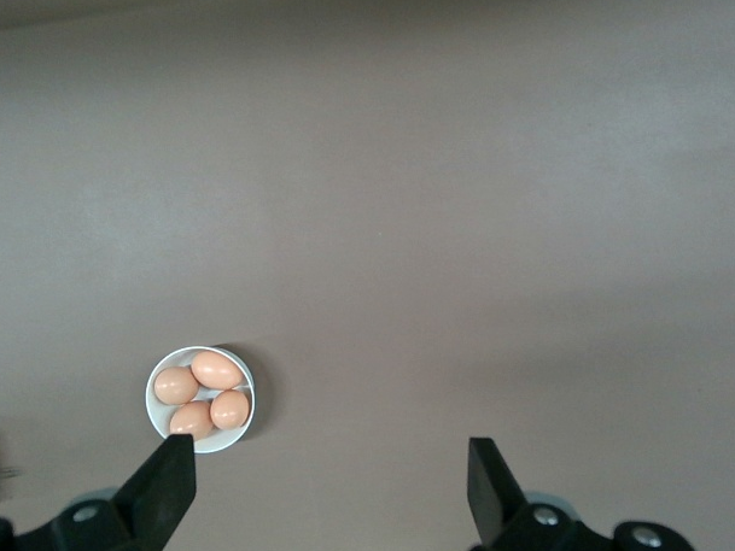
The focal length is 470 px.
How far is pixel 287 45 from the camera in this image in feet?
1.704

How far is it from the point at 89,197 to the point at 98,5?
0.213 metres

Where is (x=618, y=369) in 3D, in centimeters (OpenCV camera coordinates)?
(29.4, 11.0, 54.3)

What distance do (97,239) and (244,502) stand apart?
0.357 m

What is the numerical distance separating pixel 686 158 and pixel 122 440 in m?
0.734

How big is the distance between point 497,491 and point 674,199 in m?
0.540

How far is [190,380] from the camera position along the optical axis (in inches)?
19.86

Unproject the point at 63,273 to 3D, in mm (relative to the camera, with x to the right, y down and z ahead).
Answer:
(-355, -3, 540)

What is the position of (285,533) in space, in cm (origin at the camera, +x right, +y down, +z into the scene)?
(-10.0, 31.3, 56.1)

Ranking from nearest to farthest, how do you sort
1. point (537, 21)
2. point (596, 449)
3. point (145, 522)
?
point (145, 522) → point (537, 21) → point (596, 449)

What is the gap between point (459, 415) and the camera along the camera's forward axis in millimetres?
549

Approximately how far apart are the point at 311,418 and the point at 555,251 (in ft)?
1.128

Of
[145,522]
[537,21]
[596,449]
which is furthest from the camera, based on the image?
[596,449]

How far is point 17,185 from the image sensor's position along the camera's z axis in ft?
1.747

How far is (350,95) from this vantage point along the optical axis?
0.523 meters

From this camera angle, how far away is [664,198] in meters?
0.529

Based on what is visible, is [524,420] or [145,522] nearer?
[145,522]

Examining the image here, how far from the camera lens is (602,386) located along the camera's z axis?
54.5 centimetres

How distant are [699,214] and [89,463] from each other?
2.540 ft

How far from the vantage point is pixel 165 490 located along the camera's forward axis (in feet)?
0.415

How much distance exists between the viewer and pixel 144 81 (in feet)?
1.717

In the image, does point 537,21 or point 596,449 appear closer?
point 537,21
